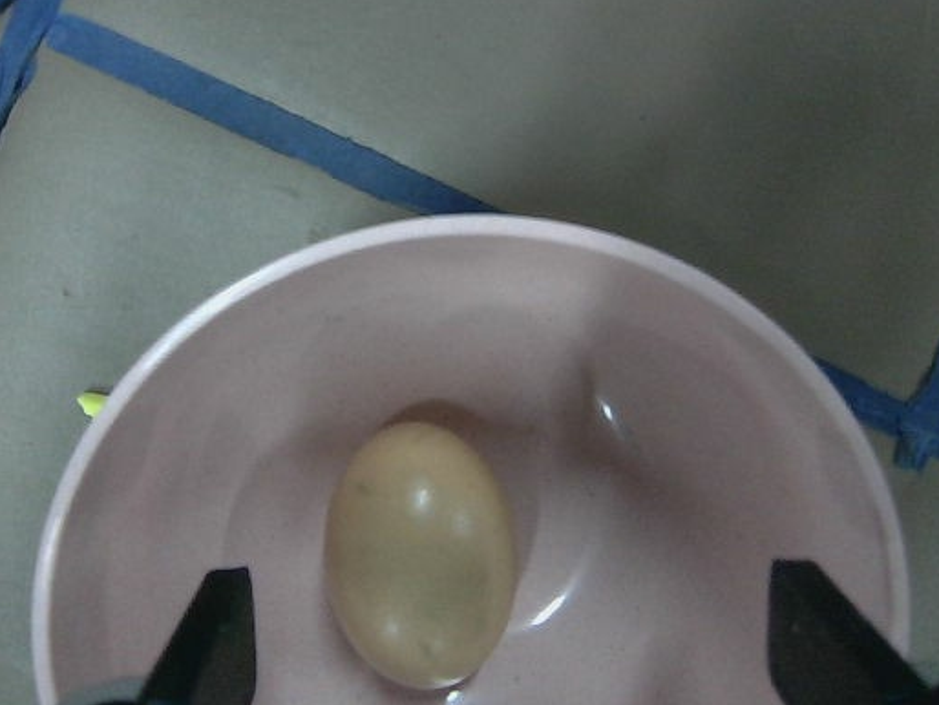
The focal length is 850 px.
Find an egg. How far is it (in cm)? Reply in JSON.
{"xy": [421, 541], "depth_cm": 17.9}
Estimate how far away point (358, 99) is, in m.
0.201
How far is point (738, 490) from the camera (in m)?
0.173
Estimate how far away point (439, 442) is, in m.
0.186
